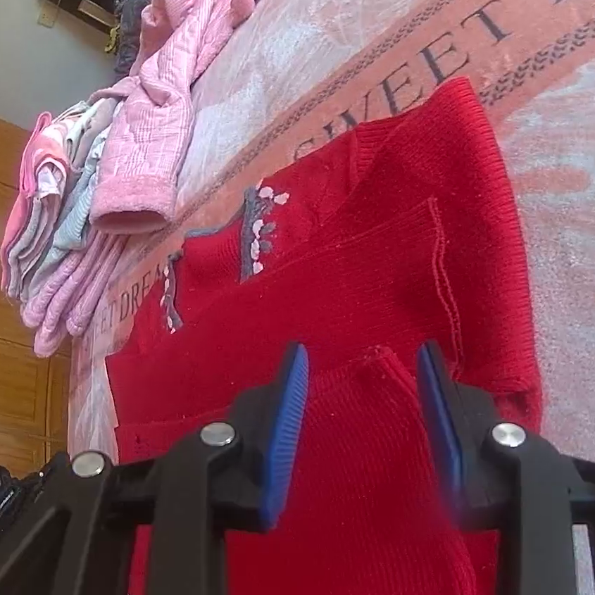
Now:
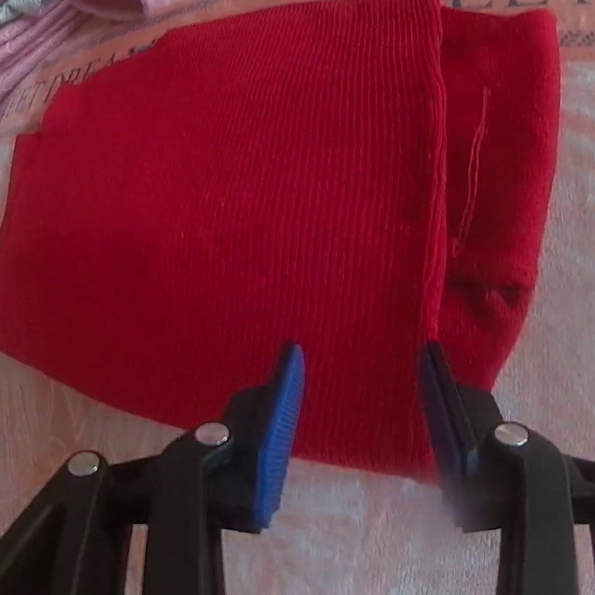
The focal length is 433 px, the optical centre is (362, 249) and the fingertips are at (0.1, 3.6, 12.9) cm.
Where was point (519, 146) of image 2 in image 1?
[476, 244]
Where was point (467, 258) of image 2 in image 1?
[465, 380]
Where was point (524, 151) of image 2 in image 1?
[481, 248]
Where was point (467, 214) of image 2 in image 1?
[455, 334]
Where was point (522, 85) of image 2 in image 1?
[459, 175]
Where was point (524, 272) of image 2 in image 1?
[518, 377]
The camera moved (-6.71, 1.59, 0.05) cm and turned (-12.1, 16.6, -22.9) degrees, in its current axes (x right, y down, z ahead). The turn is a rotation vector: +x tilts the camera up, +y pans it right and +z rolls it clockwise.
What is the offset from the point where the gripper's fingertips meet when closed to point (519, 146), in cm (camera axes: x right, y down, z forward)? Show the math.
Same point in image 1: (476, 244)
Lens distortion: noticeable, but triangulation still works here
Without the rotation = (476, 244) rotated by (12.1, -16.6, 22.9) degrees = (363, 174)
Parallax in x = 363 − 519 = -156 px
Pixels from centre = 363 − 362 = 1 px
Depth = (focal length × move right − pixels from centre × move ahead) / parallax = (433 × (-6.71) − 1 × 0.05) / (-156) = (-2905.43 − 0.05) / (-156) = -2905.48 / (-156) = 18.6 cm
Right of the camera ≈ 7.3 cm
Down from the camera ≈ -4.8 cm
From the fingertips = (right, down, depth) − fingertips = (7.3, -4.8, 18.6) − (0.1, 3.6, 12.9) = (7.2, -8.4, 5.7) cm
Would closing now pinch that exact spot? no
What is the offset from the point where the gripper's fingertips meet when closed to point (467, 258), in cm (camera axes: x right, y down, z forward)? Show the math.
Same point in image 1: (465, 380)
Lens distortion: small
Without the rotation = (465, 380) rotated by (12.1, -16.6, 22.9) degrees = (301, 289)
Parallax in x = 301 − 467 = -166 px
Pixels from centre = 301 − 362 = -61 px
Depth = (focal length × move right − pixels from centre × move ahead) / parallax = (433 × (-6.71) − (-61) × 0.05) / (-166) = (-2905.43 − (-3.05)) / (-166) = -2902.38 / (-166) = 17.5 cm
Right of the camera = (x − centre x) × depth / focal length = (467 − 362) × 17.5 / 433 = 4.2 cm
Down from the camera = (y − centre y) × depth / focal length = (258 − 249) × 17.5 / 433 = 0.4 cm
From the fingertips = (right, down, depth) − fingertips = (4.2, 0.4, 17.5) − (0.1, 3.6, 12.9) = (4.1, -3.2, 4.6) cm
Would closing now pinch that exact spot? no
